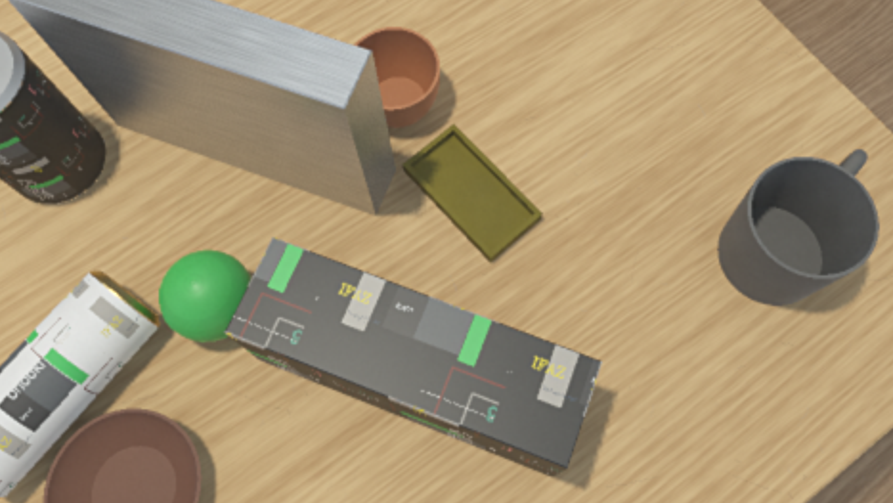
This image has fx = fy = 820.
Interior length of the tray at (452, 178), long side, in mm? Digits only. 83
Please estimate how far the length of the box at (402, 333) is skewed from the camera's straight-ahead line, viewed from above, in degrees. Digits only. 64
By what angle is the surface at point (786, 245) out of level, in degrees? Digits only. 0
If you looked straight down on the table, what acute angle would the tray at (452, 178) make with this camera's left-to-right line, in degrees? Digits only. 49
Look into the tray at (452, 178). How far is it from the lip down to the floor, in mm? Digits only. 8
